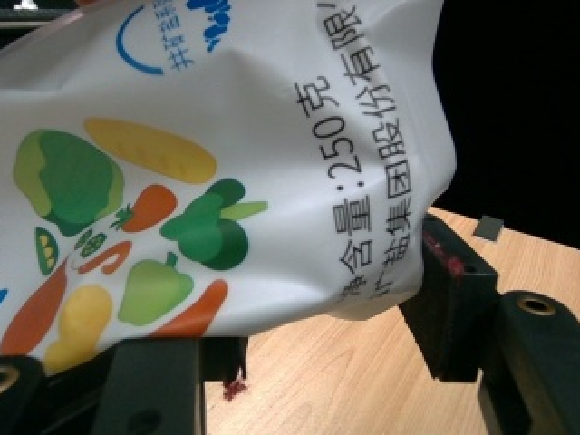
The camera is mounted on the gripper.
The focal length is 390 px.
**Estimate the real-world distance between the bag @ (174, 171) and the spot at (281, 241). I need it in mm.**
24 millimetres.

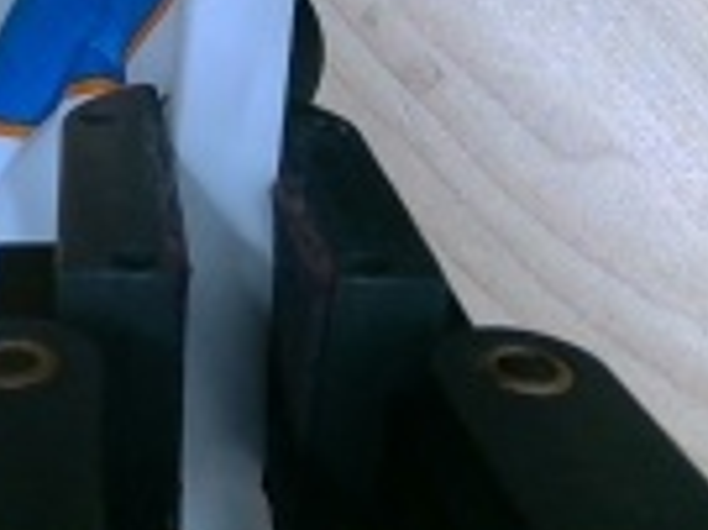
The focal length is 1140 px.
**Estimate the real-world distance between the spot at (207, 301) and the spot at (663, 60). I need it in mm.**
213 millimetres.

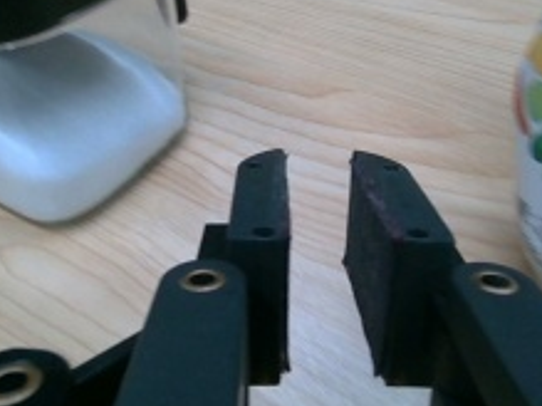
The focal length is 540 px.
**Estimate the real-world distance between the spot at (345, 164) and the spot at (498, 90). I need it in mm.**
82 millimetres.

